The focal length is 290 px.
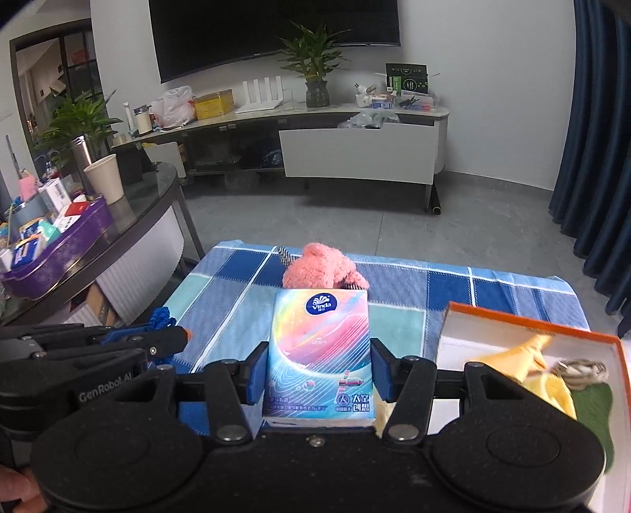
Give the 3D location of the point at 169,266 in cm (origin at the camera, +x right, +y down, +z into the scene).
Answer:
(-35.4, -2.6, 64.8)

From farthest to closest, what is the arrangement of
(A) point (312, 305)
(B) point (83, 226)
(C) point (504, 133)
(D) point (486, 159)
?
(D) point (486, 159) → (C) point (504, 133) → (B) point (83, 226) → (A) point (312, 305)

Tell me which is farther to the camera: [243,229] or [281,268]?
[243,229]

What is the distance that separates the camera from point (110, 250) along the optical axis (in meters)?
0.411

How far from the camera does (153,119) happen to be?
1.392 m

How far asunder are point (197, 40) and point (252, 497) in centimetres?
180.6

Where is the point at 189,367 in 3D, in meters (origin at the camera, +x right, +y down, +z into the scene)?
(-0.139, 0.098, 0.289)

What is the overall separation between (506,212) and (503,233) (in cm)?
21.4

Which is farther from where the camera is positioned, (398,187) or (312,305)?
(398,187)

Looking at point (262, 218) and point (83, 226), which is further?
point (262, 218)

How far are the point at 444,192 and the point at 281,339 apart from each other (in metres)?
1.451

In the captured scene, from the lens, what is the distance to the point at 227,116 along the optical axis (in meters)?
1.253

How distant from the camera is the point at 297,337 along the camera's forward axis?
5.06 inches

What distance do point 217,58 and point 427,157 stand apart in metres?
1.195

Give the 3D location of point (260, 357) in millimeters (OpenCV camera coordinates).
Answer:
(-23, 33, 115)

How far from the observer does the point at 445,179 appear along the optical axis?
4.699 ft

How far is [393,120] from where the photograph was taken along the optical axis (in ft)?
3.100

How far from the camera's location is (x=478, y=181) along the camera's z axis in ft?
4.470

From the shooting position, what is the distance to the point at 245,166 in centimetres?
135.3

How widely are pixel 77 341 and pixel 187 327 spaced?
200mm

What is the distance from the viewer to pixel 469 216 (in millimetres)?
1176

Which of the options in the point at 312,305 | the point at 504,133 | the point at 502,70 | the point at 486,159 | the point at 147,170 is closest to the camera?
the point at 312,305

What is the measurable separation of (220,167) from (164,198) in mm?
939
